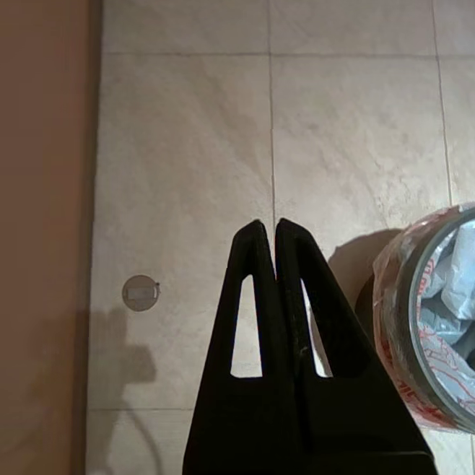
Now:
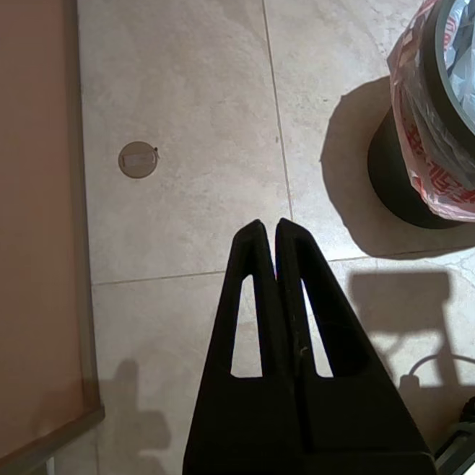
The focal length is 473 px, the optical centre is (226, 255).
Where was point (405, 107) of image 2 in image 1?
[381, 331]
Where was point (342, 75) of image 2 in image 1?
[339, 226]
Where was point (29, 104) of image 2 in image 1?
[43, 275]
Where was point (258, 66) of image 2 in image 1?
[261, 210]
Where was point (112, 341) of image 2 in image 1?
[101, 465]
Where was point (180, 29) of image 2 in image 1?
[192, 167]
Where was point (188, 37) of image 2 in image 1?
[198, 176]
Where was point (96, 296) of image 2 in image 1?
[90, 420]
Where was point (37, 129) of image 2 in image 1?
[49, 292]
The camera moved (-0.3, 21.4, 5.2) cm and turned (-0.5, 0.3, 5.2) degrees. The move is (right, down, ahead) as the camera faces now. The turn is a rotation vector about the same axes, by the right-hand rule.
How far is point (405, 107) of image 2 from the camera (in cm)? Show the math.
Match in image 1: (381, 331)
Lens distortion: small
Corrected for the turn = (381, 331) rotated by (0.5, -0.3, -5.2) degrees = (384, 312)
Parallax in y = 312 - 107 = 205 px
Pixels from centre = 312 - 255 = 57 px
Depth = (focal length * move down - pixels from centre * move ahead) / parallax = (473 * 21.4 - 57 * 5.2) / 205 = (10122.2 - 296.4) / 205 = 9825.8 / 205 = 47.9 cm
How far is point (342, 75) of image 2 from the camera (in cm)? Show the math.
Match in image 1: (339, 226)
Lens distortion: small
Corrected for the turn = (339, 226) rotated by (0.5, -0.3, -5.2) degrees = (333, 212)
Parallax in y = 212 - 75 = 137 px
Pixels from centre = 212 - 255 = -43 px
Depth = (focal length * move down - pixels from centre * move ahead) / parallax = (473 * 21.4 - (-43) * 5.2) / 137 = (10122.2 - (-223.6)) / 137 = 10345.8 / 137 = 75.5 cm
